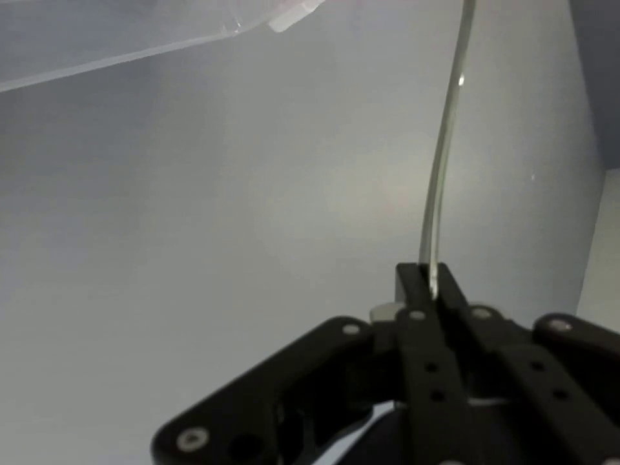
Question: What's the camera's distance to the spot at (281, 378)?
Answer: Approx. 10.1cm.

Question: What's the camera's distance to the spot at (574, 424)?
Answer: Approx. 7.6cm.

Question: What's the camera's distance to the spot at (481, 270)?
Answer: Approx. 94.8cm.

Question: What's the camera's distance to the spot at (216, 441)?
Answer: Approx. 8.6cm.

Question: What's the camera's distance to the spot at (200, 438)?
Answer: Approx. 8.6cm.

Question: What's the camera's distance to the spot at (296, 381)?
Answer: Approx. 10.0cm.

Question: Along the viewing direction, how far away is the spot at (415, 409)?
Answer: Approx. 8.3cm.

